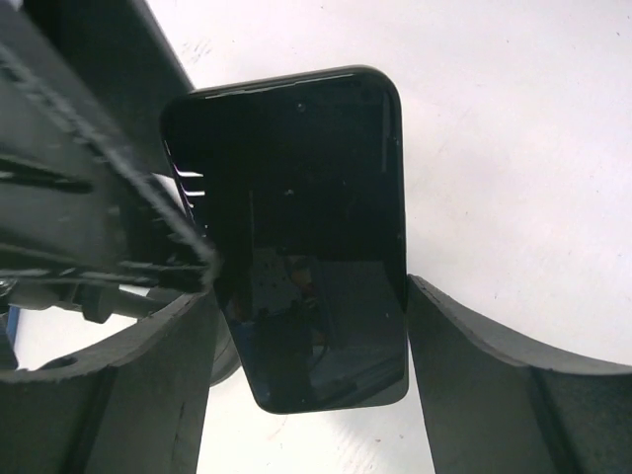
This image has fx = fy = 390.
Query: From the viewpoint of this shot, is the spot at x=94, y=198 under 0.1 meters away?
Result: yes
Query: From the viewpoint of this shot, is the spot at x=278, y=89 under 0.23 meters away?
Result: yes
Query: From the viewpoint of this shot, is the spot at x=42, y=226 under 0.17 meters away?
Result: yes
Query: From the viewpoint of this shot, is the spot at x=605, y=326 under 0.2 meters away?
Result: no
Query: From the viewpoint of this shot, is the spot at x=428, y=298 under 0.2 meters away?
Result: yes
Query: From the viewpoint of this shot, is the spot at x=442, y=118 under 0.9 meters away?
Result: yes
